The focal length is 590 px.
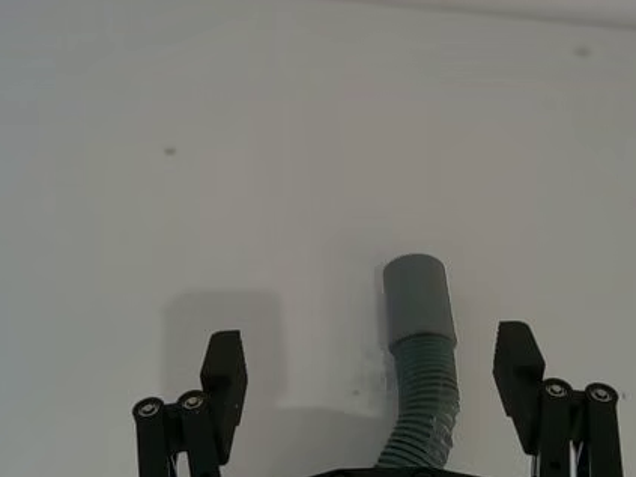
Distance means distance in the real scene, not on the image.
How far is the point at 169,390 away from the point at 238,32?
0.239m

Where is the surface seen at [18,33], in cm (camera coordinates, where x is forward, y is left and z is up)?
(38.9, 19.0, 13.0)

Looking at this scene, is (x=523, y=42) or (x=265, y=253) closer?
(x=265, y=253)

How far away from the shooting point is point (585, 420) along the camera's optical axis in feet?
0.457

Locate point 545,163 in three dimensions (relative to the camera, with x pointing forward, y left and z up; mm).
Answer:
(298, -116, 38)

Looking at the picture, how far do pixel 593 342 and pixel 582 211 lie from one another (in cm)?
6.8

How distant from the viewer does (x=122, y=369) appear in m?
0.242

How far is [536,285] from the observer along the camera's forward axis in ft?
0.856

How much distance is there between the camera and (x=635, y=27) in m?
0.366

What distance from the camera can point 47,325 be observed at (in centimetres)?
25.8

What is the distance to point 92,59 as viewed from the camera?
0.371 m

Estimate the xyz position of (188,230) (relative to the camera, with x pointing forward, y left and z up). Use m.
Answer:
(0.285, 0.061, 0.003)

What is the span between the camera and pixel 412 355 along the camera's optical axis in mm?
217

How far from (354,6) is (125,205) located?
0.202 meters

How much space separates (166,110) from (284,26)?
0.099 metres

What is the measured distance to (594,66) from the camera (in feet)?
1.124

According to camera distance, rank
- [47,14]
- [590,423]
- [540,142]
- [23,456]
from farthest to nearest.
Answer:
[47,14], [540,142], [23,456], [590,423]

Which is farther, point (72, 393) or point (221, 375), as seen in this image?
point (72, 393)

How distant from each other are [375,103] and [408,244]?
9.6 cm

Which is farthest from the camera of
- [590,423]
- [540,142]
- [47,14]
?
[47,14]

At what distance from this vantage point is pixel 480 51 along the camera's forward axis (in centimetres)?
35.5

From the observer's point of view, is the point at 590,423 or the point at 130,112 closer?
the point at 590,423

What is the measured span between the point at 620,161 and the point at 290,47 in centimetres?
20.1
